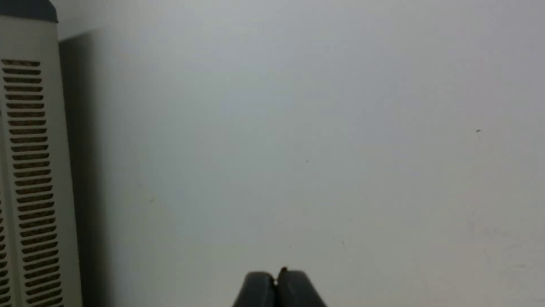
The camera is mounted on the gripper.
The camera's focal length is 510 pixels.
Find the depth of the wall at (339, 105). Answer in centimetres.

73 centimetres.

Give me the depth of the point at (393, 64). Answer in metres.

0.67 metres.

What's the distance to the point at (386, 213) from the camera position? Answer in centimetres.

71 centimetres.

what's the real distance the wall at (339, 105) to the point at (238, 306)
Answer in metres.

0.65 metres.

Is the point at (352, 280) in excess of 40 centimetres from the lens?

Yes.

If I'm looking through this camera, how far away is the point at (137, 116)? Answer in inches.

40 inches.

